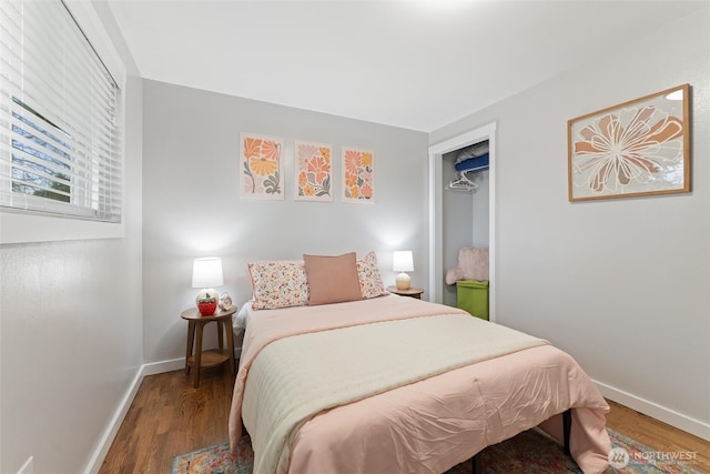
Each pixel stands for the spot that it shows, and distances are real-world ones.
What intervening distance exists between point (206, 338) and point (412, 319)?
76.8 inches

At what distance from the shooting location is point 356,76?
8.30ft

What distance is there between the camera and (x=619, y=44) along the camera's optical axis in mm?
2119

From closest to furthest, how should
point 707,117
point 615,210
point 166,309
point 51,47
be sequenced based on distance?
point 51,47, point 707,117, point 615,210, point 166,309

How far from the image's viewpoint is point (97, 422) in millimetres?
1525

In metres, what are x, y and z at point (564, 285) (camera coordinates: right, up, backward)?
(1.73, -0.40, -2.49)

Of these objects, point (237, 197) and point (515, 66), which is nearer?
point (515, 66)

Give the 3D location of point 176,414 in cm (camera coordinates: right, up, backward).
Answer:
(-119, -119, -201)

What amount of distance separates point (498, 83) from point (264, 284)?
8.86 ft

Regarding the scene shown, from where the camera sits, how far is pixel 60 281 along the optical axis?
1.18m

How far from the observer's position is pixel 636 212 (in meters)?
2.07

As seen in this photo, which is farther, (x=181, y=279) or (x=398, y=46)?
(x=181, y=279)

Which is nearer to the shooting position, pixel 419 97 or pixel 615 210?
pixel 615 210

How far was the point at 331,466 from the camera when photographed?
95 cm

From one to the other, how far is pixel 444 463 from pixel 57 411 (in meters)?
1.49

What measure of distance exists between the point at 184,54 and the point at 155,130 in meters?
0.72

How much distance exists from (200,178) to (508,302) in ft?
10.4

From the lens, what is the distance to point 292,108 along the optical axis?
3.15 meters

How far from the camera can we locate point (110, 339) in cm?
175

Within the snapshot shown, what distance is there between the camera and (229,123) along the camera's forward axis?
2869mm

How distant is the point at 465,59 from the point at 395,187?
1.64 meters

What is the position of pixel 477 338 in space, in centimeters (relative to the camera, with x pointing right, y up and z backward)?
(69, -57, -170)

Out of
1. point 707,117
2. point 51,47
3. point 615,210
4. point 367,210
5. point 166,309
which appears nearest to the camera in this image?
point 51,47
